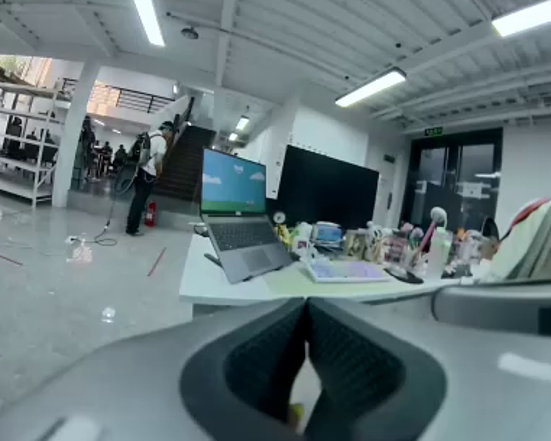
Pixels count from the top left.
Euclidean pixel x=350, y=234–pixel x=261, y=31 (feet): 8.2
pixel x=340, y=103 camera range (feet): 8.8
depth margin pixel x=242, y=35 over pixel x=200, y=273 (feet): 4.4
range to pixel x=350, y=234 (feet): 3.8
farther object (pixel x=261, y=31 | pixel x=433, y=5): pixel x=261, y=31
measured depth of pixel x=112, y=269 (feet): 6.0
